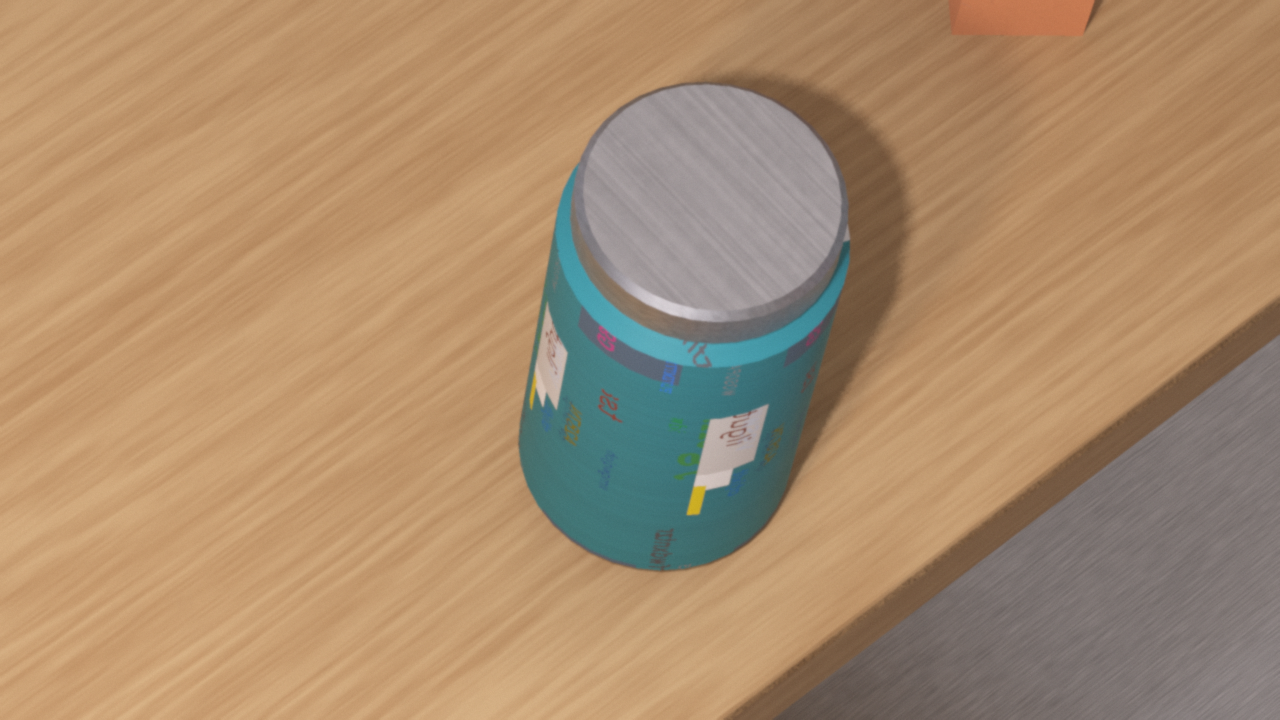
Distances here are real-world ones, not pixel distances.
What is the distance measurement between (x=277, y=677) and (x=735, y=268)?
0.181 m

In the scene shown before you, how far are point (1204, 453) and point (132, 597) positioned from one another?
3.334ft

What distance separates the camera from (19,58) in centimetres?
139.8

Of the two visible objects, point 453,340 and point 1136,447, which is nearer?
point 453,340

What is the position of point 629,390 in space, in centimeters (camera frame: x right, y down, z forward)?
(-0.3, 0.8, 125.7)

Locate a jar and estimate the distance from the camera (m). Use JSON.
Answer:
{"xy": [683, 324], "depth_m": 1.226}

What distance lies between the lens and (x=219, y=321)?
1.366 m

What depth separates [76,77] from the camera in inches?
55.01

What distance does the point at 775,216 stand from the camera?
1.236 metres

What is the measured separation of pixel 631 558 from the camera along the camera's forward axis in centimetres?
133.4

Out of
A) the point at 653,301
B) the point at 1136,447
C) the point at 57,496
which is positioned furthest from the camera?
the point at 1136,447

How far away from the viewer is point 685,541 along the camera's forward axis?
132.4cm

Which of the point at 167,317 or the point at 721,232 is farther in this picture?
the point at 167,317

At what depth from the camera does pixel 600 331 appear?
124.3 centimetres

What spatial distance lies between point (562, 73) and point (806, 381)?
172 millimetres

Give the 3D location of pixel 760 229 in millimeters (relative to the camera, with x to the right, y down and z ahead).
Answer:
(29, -32, 1234)

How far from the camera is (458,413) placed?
1.361 meters

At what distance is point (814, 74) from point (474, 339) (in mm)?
129
